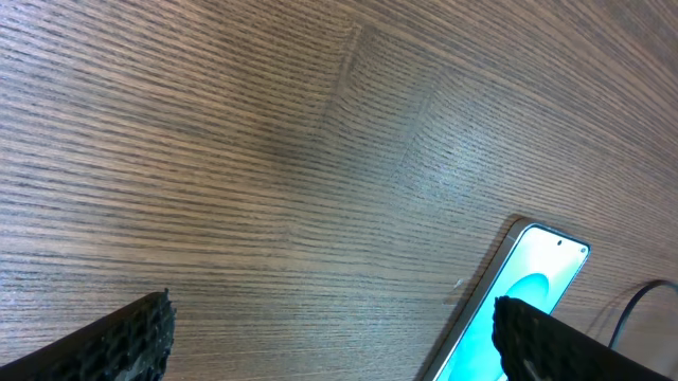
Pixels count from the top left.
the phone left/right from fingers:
right by 113mm
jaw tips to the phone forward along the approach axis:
84mm
